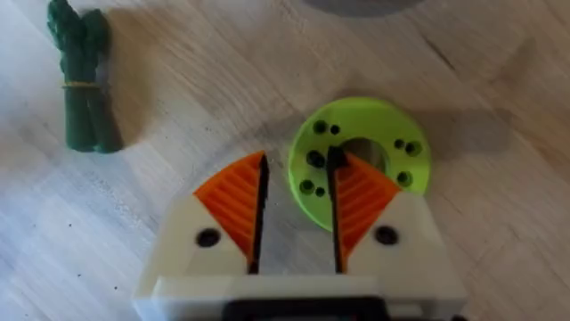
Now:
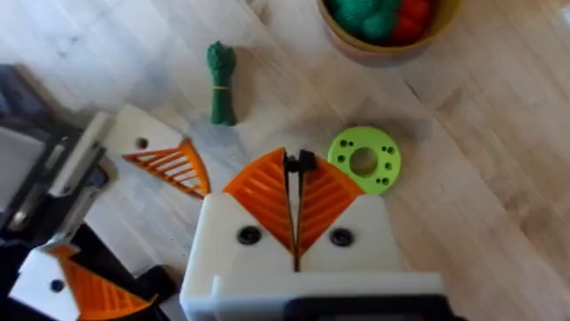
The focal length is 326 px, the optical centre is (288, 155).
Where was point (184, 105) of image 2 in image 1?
[33, 124]
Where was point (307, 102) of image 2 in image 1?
[244, 96]
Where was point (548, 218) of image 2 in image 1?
out of view
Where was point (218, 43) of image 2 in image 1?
[60, 2]
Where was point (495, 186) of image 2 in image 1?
out of view
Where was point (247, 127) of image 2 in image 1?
[142, 153]
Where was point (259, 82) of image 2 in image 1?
[155, 69]
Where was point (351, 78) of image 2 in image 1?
[319, 43]
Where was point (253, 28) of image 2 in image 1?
out of view
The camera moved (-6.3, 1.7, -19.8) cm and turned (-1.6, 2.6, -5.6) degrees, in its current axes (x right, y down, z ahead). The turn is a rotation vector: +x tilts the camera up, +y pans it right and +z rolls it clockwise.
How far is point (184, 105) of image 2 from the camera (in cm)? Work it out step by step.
Same point in image 1: (33, 124)
Lens distortion: small
Without the rotation = (33, 124) rotated by (1.6, -2.6, 5.6) degrees = (12, 87)
Parallax in x = 12 - 184 = -172 px
Pixels from centre = 12 - 288 = -276 px
Depth = (focal length · move right - pixels from centre · move ahead) / parallax = (326 · (-6.3) - (-276) · (-19.8)) / (-172) = (-2053.8 - 5464.8) / (-172) = -7518.6 / (-172) = 43.7 cm
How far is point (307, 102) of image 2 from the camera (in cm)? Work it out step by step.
Same point in image 1: (244, 96)
Lens distortion: small
Without the rotation = (244, 96) rotated by (1.6, -2.6, 5.6) degrees = (235, 81)
Parallax in x = 235 - 307 = -72 px
Pixels from centre = 235 - 288 = -53 px
Depth = (focal length · move right - pixels from centre · move ahead) / parallax = (326 · (-6.3) - (-53) · (-19.8)) / (-72) = (-2053.8 - 1049.4) / (-72) = -3103.2 / (-72) = 43.1 cm
